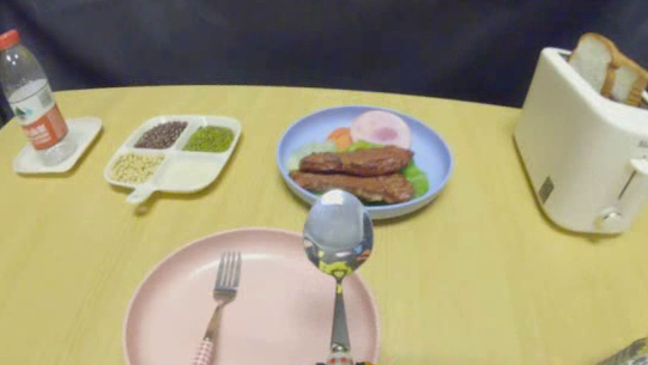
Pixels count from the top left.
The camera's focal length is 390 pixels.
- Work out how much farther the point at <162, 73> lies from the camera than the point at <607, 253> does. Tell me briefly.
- It's 36.3 centimetres farther away.
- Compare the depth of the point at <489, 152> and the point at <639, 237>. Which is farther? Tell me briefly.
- That's the point at <489, 152>.
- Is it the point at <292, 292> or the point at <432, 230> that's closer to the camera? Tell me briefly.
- I'd say the point at <292, 292>.
